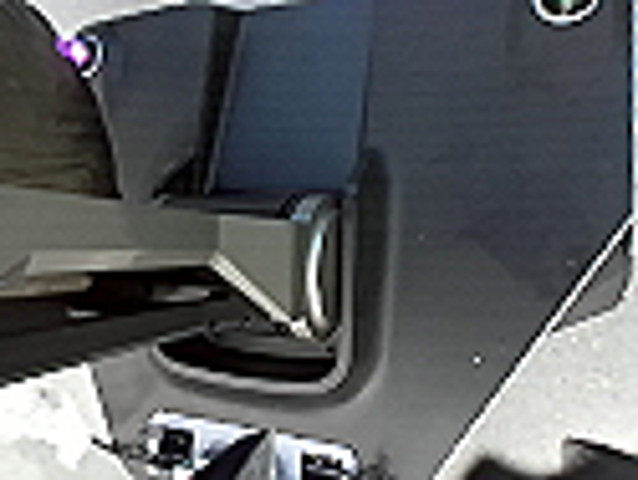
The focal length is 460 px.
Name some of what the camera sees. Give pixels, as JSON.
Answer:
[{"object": "bag", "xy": [7, 109]}]

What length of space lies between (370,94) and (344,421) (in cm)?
29.9

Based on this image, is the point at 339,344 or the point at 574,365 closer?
the point at 339,344

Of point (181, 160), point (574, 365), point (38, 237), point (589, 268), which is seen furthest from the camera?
point (574, 365)

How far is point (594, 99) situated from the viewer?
363 millimetres

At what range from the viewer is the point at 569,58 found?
0.371 m

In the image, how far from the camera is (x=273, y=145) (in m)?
0.475

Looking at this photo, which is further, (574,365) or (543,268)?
(574,365)

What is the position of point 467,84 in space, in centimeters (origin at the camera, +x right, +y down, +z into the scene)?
(13.0, -13.7, 39.6)

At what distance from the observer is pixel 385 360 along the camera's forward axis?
1.300 feet

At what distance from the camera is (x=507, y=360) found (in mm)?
371

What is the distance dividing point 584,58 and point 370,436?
0.371 metres

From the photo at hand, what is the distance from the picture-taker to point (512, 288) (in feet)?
1.224

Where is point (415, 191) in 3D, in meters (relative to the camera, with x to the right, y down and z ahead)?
(0.086, -0.043, 0.402)

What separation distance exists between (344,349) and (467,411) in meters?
0.115

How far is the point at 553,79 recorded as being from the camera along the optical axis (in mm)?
374

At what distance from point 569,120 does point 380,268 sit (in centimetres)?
20.2

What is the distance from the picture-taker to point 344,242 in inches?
15.89
